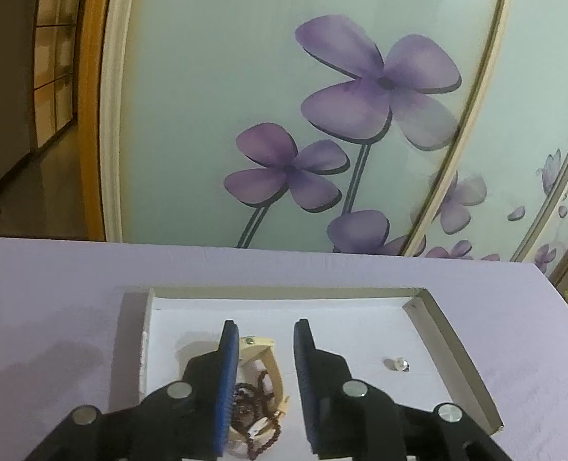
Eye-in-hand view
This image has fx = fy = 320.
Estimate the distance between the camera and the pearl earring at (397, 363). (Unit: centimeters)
26.5 cm.
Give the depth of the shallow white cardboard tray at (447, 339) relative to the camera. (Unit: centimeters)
29.1 cm.
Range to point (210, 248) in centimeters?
34.8 cm.
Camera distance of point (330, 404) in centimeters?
7.4 cm.
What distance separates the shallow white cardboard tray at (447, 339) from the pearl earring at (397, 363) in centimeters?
7.4 cm.
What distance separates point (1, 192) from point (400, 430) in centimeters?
228.2 cm.
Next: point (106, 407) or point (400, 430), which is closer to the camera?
Point (400, 430).
